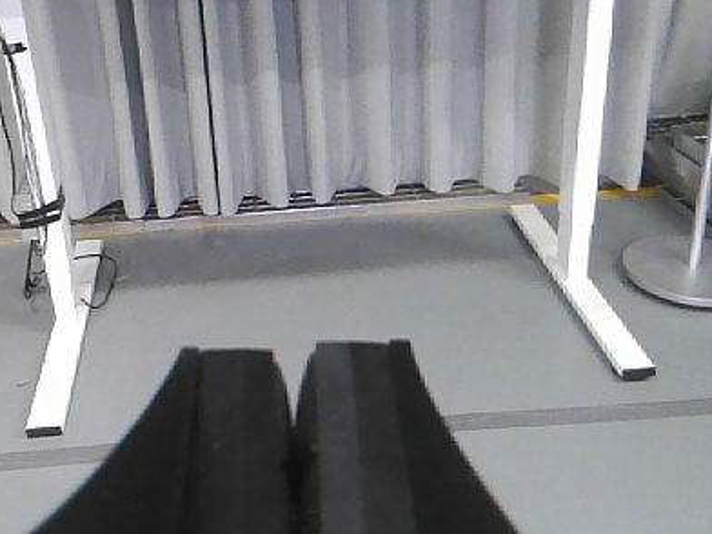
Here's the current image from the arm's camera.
Taking depth into account, the spot at [367, 146] and the spot at [244, 140] are 0.31 meters apart.
The spot at [696, 376] and the spot at [385, 113] are 0.91 meters apart.
The camera is separated from the spot at [516, 39] by 2.10 meters.
The estimated distance from the spot at [525, 226] to the spot at [516, 39] is 0.44 meters.
